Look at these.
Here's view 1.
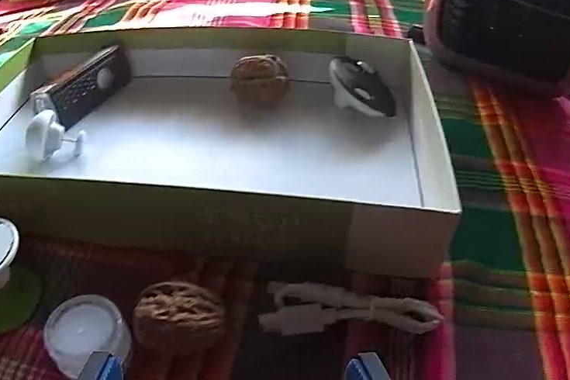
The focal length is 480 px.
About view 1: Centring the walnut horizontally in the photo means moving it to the right.
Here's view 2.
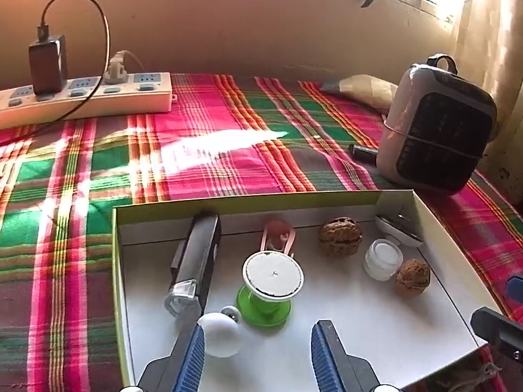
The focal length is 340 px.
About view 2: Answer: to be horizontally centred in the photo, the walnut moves left.
